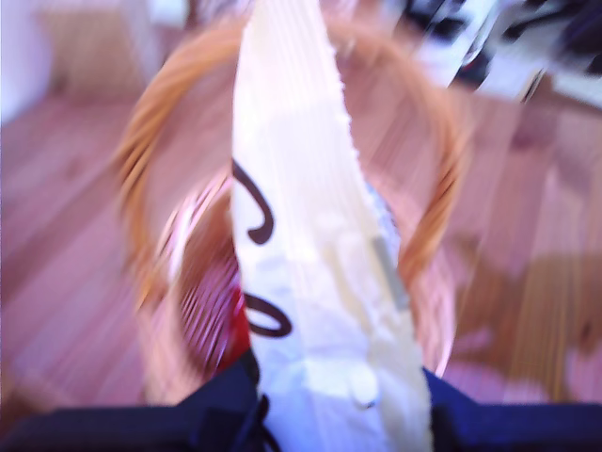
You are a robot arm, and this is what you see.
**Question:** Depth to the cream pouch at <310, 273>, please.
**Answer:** 0.073 m

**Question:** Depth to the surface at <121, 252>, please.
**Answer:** 0.430 m

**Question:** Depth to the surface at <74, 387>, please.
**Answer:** 0.342 m

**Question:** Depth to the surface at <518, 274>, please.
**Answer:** 0.397 m

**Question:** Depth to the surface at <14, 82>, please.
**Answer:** 0.539 m

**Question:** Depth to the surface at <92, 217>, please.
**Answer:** 0.463 m

